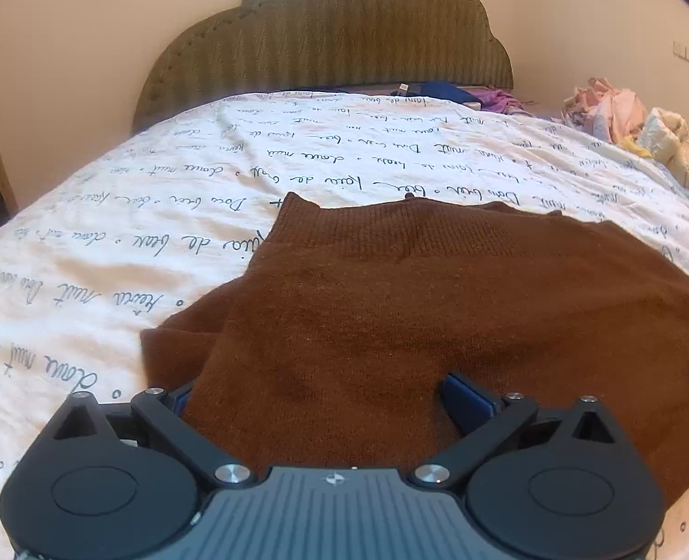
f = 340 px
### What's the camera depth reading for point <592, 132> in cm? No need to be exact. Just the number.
70

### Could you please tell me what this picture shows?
A brown knit garment lies on a bed covered with a white sheet printed with dark cursive writing, with a two-fingered gripper in the foreground.

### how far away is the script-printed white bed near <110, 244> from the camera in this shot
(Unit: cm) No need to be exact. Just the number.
23

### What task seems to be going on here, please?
The gripper seems to be handling or folding a piece of clothing on a bed.

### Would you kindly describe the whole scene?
The scene is a bedroom with a bed that has a padded, curved headboard and a white sheet printed with cursive words. A brown knit garment is spread out in front of a dark two-fingered gripper. More fabric items, including pink and cream ones, are piled at the far right, and dark blue and purple cloth lies near the headboard.

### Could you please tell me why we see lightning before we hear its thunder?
Light travels much faster than sound, so the flash reaches us first.

